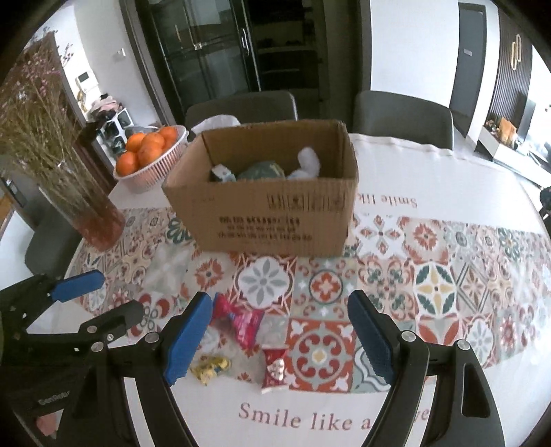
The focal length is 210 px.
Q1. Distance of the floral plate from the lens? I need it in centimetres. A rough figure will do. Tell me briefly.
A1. I don't see any floral plate in this image.

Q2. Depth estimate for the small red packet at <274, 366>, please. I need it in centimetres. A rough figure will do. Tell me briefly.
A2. Depth: 22 cm.

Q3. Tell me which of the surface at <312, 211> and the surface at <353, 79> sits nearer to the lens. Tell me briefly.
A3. The surface at <312, 211> is nearer the lens.

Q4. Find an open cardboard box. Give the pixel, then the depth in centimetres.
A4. <269, 210>, 24 cm

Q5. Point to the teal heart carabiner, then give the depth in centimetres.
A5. This image doesn't seem to have a teal heart carabiner in it.

